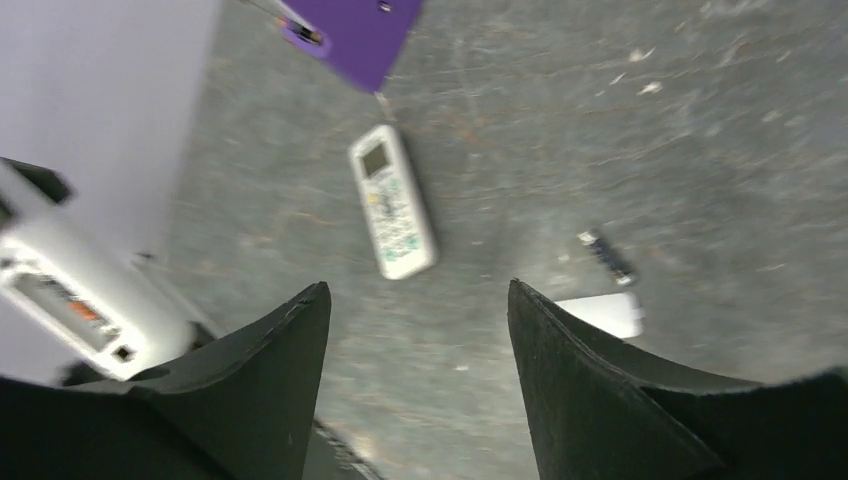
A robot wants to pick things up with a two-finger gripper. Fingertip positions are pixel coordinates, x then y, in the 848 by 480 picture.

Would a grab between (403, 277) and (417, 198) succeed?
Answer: No

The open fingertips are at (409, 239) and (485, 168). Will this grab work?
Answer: No

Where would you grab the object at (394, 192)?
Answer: [[358, 190], [431, 169]]

